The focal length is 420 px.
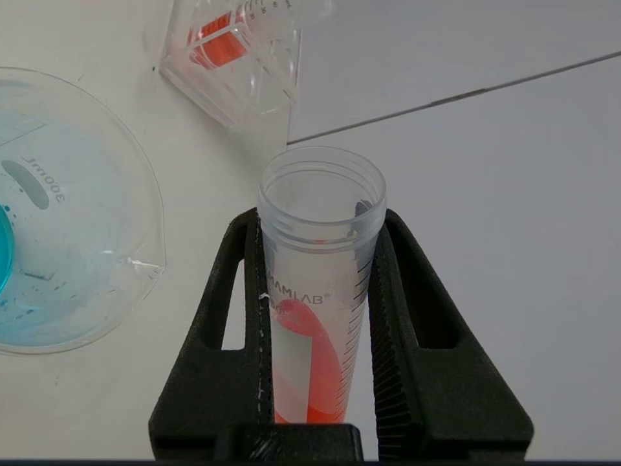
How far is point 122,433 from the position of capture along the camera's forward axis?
23.3 cm

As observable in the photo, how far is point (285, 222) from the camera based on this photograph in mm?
104

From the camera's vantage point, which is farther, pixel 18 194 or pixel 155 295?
pixel 155 295

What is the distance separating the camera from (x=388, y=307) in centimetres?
9.4

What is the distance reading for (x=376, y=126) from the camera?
40.3 cm

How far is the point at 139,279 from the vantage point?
0.454 ft

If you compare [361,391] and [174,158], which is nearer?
[174,158]

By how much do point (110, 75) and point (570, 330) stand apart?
1.097ft

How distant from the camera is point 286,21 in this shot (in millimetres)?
278

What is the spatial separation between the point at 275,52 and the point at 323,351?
0.245m

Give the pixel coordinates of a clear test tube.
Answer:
[315, 279]

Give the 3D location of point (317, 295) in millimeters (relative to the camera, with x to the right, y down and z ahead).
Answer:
(2, 17, 114)

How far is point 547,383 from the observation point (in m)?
0.275

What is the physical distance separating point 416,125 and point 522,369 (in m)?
0.215

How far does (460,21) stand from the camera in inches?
15.71

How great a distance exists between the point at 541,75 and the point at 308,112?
213mm

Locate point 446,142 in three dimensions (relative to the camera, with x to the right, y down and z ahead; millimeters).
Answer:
(113, -77, 365)

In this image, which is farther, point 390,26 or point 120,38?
point 390,26
